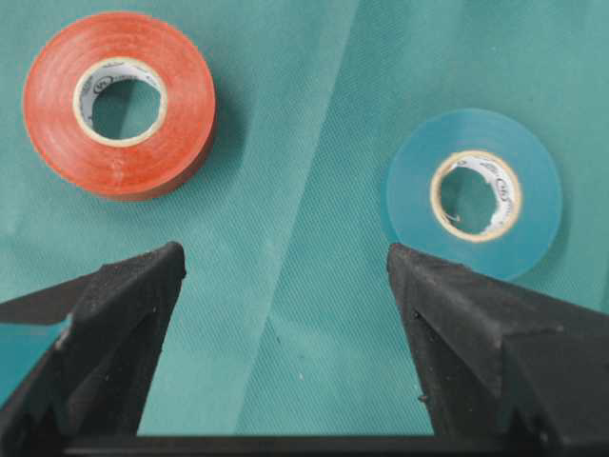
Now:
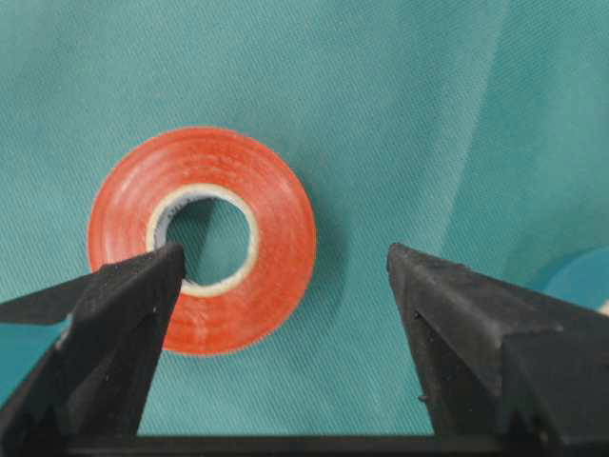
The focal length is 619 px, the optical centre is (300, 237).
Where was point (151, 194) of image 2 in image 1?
[78, 65]
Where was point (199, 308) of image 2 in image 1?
[116, 156]
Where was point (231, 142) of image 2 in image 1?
[145, 24]
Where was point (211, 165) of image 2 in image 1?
[129, 42]
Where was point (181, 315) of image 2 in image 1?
[102, 162]
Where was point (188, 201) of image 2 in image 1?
[112, 80]
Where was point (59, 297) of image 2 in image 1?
on the gripper
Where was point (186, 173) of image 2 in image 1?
[107, 48]
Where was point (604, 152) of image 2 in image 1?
[459, 46]
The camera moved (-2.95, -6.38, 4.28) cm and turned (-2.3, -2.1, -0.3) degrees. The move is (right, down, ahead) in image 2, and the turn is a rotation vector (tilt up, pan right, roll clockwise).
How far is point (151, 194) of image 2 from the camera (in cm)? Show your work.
In image 1: (78, 65)
Lens distortion: small
With the camera's turn undone = (78, 65) rotated by (2.3, 2.1, 0.3) degrees = (102, 39)
Shift in y = 39 − 194 = -155 px
Pixels from centre = 39 − 237 = -198 px
Depth = (focal length × move down − pixels from centre × move ahead) / shift = (619 × (-6.38) − (-198) × 4.28) / (-155) = (-3949.22 − (-847.44)) / (-155) = -3101.78 / (-155) = 20.0 cm
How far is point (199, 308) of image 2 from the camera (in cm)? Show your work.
In image 1: (116, 156)
Lens distortion: small
With the camera's turn undone = (116, 156) rotated by (2.3, 2.1, 0.3) degrees = (140, 131)
Shift in y = 131 − 308 = -177 px
Pixels from centre = 131 − 237 = -106 px
Depth = (focal length × move down − pixels from centre × move ahead) / shift = (619 × (-6.38) − (-106) × 4.28) / (-177) = (-3949.22 − (-453.68)) / (-177) = -3495.54 / (-177) = 19.7 cm
